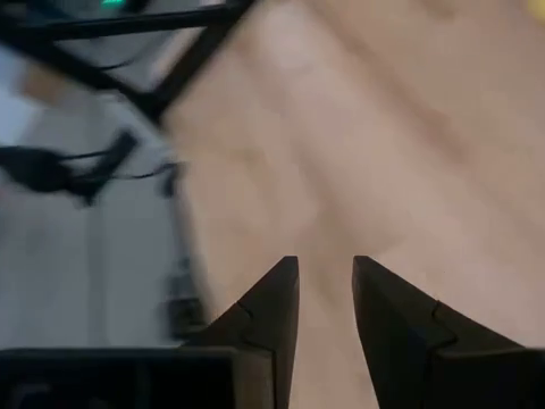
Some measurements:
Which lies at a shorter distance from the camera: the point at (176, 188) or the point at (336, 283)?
the point at (336, 283)

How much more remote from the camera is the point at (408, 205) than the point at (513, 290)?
Around 0.072 m, I think.

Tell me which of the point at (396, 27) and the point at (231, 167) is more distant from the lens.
the point at (231, 167)

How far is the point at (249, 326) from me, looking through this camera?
Around 0.065 m.

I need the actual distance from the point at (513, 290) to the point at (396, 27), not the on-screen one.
About 0.295 m, straight-line.

